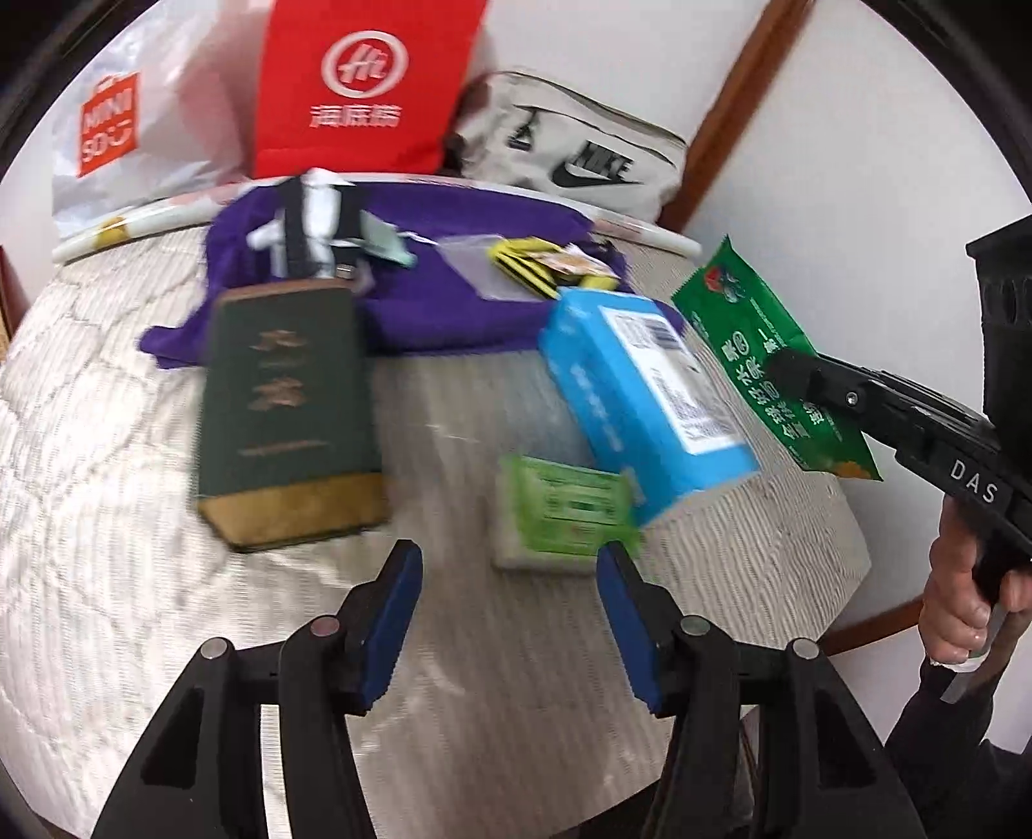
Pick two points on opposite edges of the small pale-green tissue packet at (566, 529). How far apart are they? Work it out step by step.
Actual size ≈ 5.5 cm
Edges: (563, 572), (572, 466)
Size in pixels = sqrt((572 - 563)^2 + (572 - 466)^2) = 106 px
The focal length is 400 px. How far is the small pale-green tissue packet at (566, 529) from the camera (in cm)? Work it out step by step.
Distance from the camera = focal length * actual size / size in pixels = 400 * 5.5 / 106 = 20.8 cm
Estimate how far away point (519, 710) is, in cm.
16.0
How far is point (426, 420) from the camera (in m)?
0.230
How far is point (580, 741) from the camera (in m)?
0.157
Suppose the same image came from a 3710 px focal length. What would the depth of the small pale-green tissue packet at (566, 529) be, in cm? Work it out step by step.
Distance from the camera = focal length * actual size / size in pixels = 3710 * 5.5 / 106 = 192.5 cm
